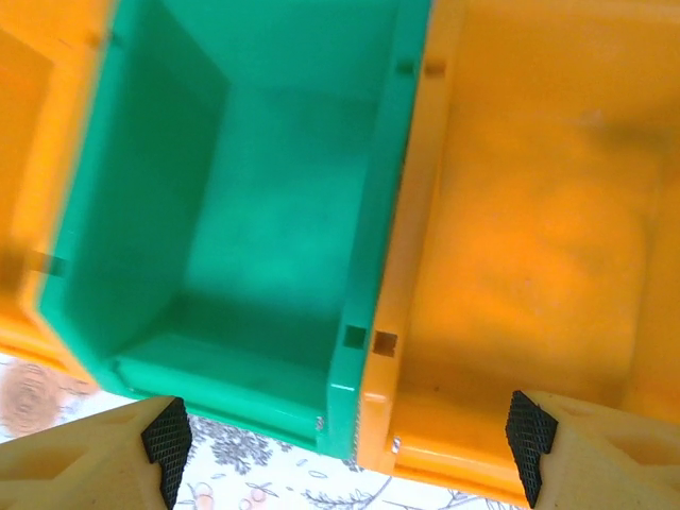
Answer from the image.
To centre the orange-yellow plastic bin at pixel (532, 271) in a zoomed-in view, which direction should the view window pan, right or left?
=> Right
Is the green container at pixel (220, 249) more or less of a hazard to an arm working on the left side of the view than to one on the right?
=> More
